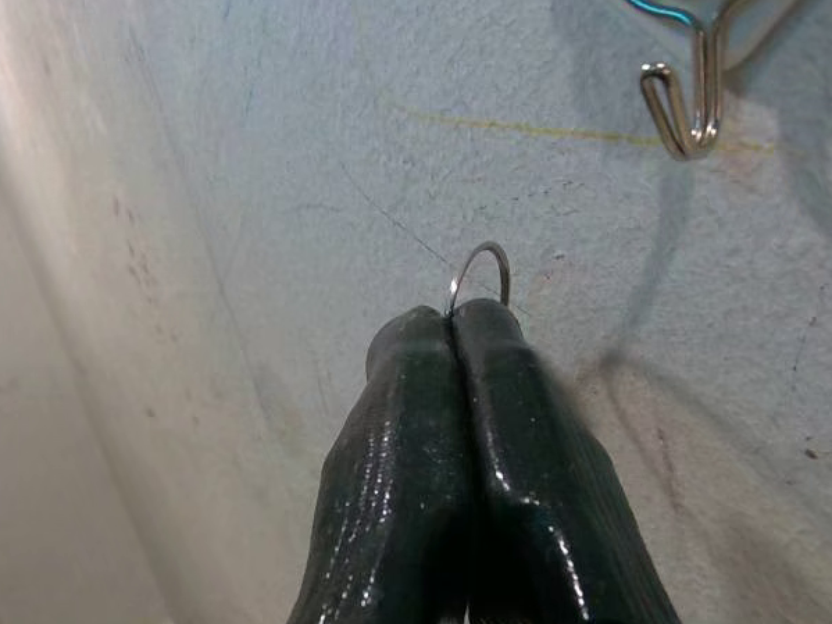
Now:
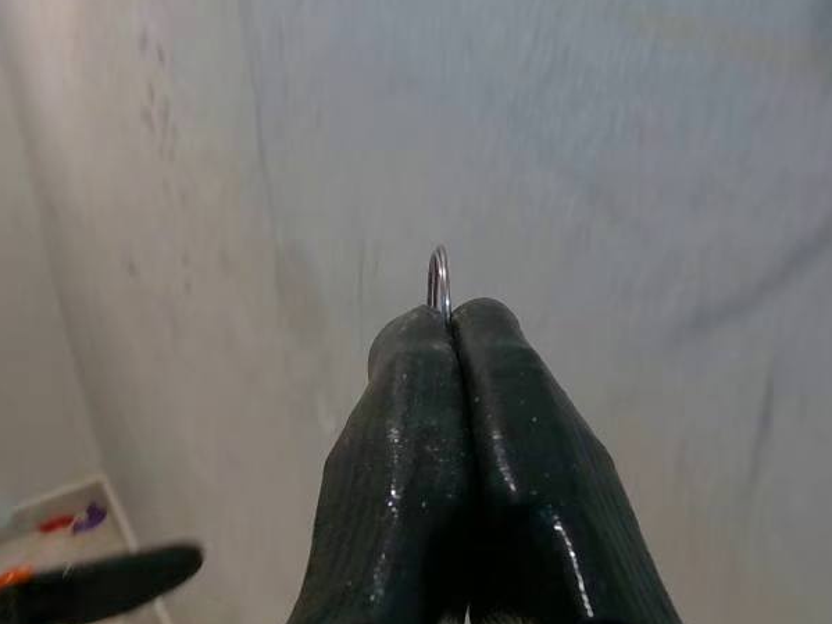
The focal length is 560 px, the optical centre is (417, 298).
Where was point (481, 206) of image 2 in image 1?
[391, 306]
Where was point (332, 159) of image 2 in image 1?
[274, 283]
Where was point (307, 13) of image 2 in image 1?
[226, 162]
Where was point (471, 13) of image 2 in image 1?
[339, 141]
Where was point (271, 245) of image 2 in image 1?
[248, 370]
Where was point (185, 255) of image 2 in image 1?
[186, 391]
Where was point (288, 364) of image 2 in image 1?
[287, 482]
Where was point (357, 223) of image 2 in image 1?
[306, 338]
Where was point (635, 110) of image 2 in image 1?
[477, 201]
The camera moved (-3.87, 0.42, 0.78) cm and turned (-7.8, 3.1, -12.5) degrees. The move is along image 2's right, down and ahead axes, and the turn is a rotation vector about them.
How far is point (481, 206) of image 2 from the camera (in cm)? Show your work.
In image 1: (391, 306)
Lens distortion: small
With the camera's turn undone = (391, 306) rotated by (7.8, -3.1, 12.5) degrees = (368, 221)
Disparity in x = 368 - 481 = -113 px
Pixels from centre = 368 - 417 = -49 px
Depth = (focal length * move right - pixels from centre * move ahead) / disparity = (560 * (-3.87) - (-49) * 0.78) / (-113) = (-2167.2 - (-38.22)) / (-113) = -2128.98 / (-113) = 18.8 cm
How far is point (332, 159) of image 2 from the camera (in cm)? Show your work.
In image 1: (274, 283)
Lens distortion: small
With the camera's turn undone = (274, 283) rotated by (7.8, -3.1, 12.5) degrees = (254, 171)
Disparity in x = 254 - 332 = -78 px
Pixels from centre = 254 - 417 = -163 px
Depth = (focal length * move right - pixels from centre * move ahead) / disparity = (560 * (-3.87) - (-163) * 0.78) / (-78) = (-2167.2 - (-127.14)) / (-78) = -2040.06 / (-78) = 26.2 cm
